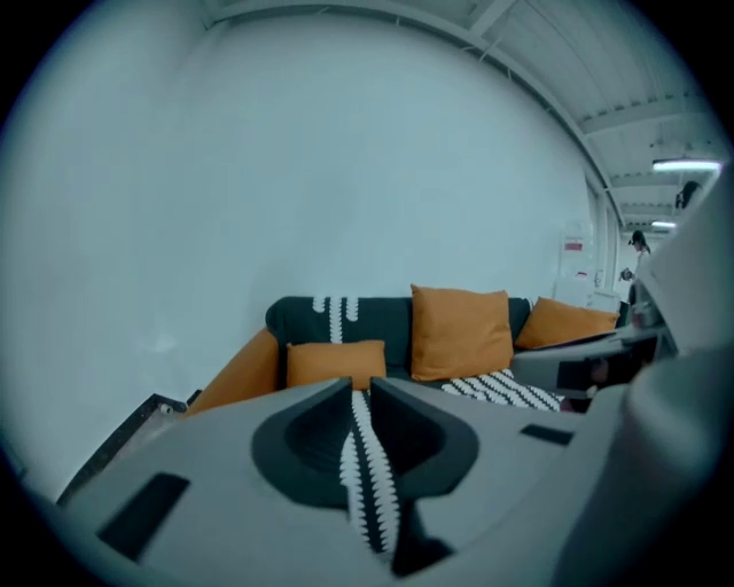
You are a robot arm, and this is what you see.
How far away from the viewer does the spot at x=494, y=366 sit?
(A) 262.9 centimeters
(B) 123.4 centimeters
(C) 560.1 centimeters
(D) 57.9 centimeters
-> D
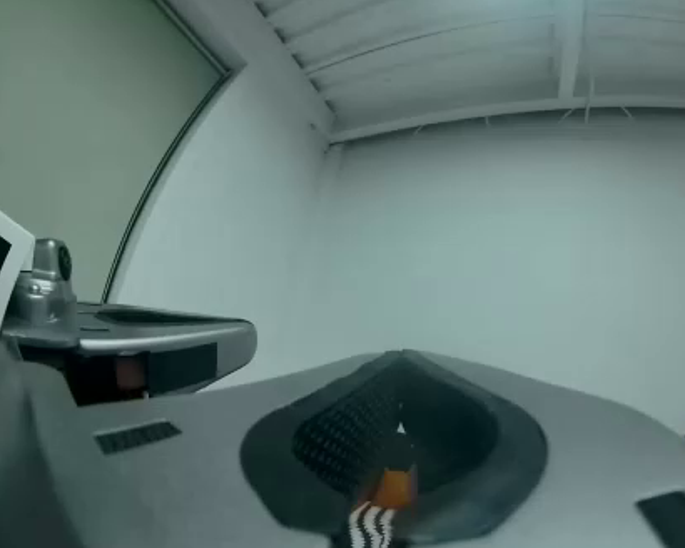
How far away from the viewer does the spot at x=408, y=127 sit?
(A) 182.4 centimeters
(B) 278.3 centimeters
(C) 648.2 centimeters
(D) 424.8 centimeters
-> A
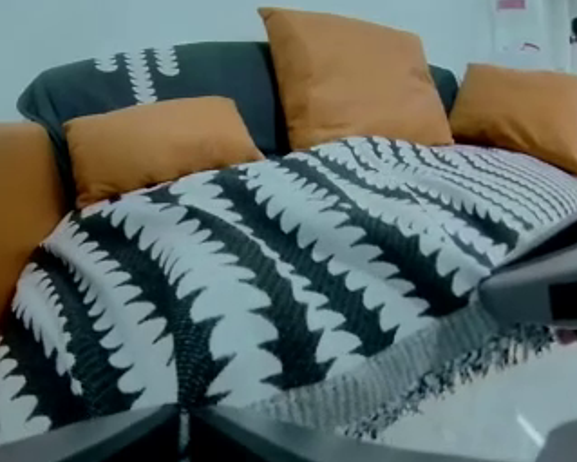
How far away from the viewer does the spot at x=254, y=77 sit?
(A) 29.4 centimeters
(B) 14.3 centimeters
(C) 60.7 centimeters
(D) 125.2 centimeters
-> C
